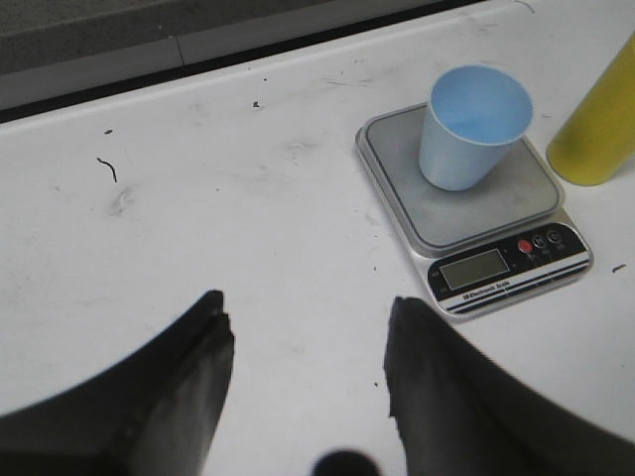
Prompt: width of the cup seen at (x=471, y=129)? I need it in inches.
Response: Around 2.8 in, I'd say.

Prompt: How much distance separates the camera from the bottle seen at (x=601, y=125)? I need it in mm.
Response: Roughly 411 mm from the viewpoint.

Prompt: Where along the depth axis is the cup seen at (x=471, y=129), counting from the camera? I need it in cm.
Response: About 39.7 cm from the camera.

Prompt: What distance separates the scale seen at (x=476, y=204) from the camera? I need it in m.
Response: 0.412 m, roughly.

